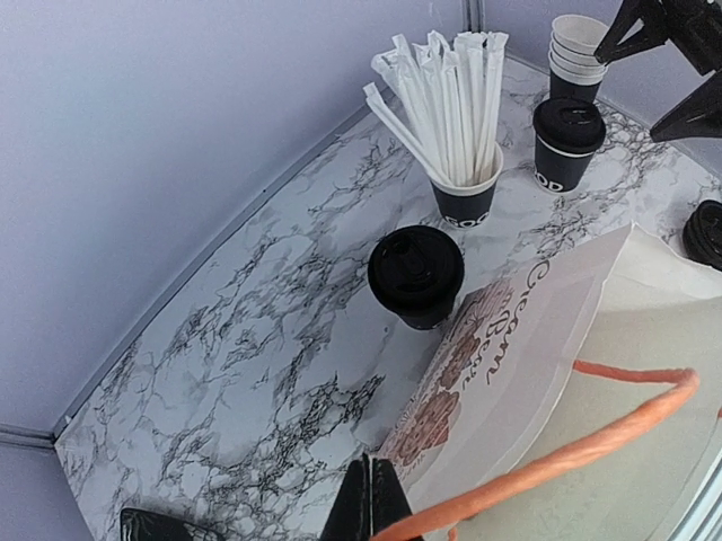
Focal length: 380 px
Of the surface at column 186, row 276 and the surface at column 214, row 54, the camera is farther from the surface at column 186, row 276.
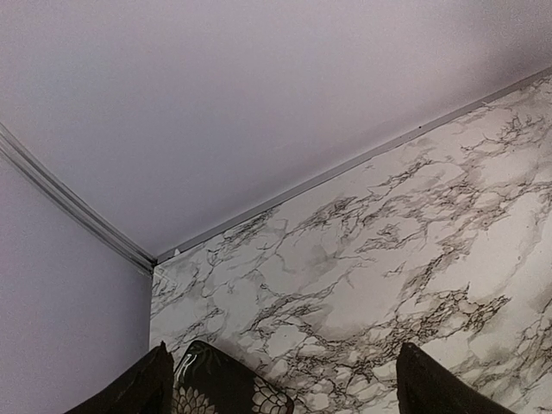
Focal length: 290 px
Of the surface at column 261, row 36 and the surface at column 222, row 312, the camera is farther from the surface at column 222, row 312.
